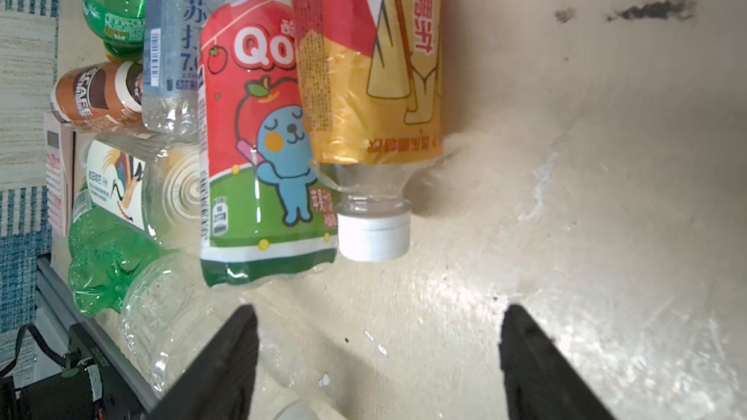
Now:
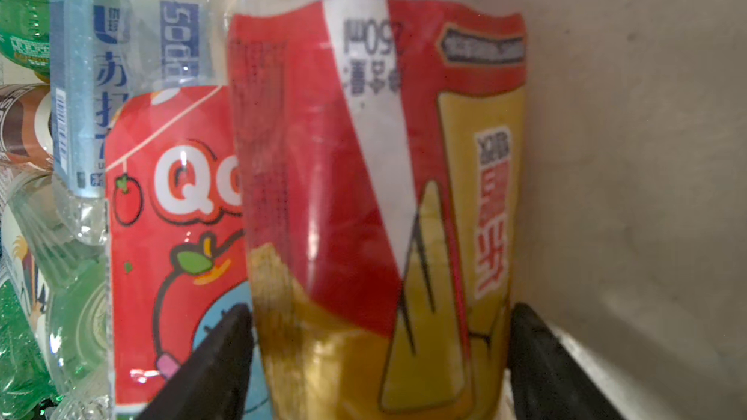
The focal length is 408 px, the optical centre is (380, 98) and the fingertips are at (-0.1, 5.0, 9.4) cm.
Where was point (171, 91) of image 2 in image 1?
[242, 0]
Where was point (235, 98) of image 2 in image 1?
out of view
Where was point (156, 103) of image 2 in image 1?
[234, 5]
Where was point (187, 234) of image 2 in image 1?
[254, 75]
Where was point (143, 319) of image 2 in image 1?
[228, 122]
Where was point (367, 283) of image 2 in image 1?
[359, 29]
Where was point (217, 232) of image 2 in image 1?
[272, 76]
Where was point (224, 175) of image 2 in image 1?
[275, 45]
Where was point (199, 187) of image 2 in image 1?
[260, 50]
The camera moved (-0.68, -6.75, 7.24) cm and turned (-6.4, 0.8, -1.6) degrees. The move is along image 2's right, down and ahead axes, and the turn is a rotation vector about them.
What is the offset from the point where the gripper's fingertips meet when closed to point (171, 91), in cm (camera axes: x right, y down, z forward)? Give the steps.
In image 1: (242, 0)
Lens distortion: small
With the camera's turn undone = (242, 0) rotated by (6.4, -0.8, 1.6) degrees = (234, -54)
Disparity in y = -54 − 91 = -145 px
Pixels from centre = -54 − 98 = -152 px
Depth = (focal length × move down − pixels from centre × move ahead) / disparity = (408 × (-6.75) − (-152) × 7.24) / (-145) = (-2754 − (-1100.48)) / (-145) = -1653.52 / (-145) = 11.4 cm
Right of the camera = (x − centre x) × depth / focal length = (171 − 380) × 11.4 / 408 = -5.8 cm
Down from the camera = (y − centre y) × depth / focal length = (91 − 98) × 11.4 / 408 = -0.2 cm
From the fingertips = (right, down, depth) − fingertips = (-5.8, -0.2, 11.4) − (-0.1, 5.0, 9.4) = (-5.7, -5.2, 2.0) cm
Between the fingers? no
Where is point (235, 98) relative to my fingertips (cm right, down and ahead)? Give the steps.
In image 1: out of view, so can't triangulate
Depth by eye ≈ 8.2 cm
Right of the camera = (x − centre x) × depth / focal length = (235 − 380) × 8.2 / 408 = -2.9 cm
Down from the camera = (y − centre y) × depth / focal length = (98 − 98) × 8.2 / 408 = 0.0 cm
From the fingertips = (right, down, depth) − fingertips = (-2.9, 0.0, 8.2) − (-0.1, 5.0, 9.4) = (-2.8, -5.0, -1.2) cm
Between the fingers? no
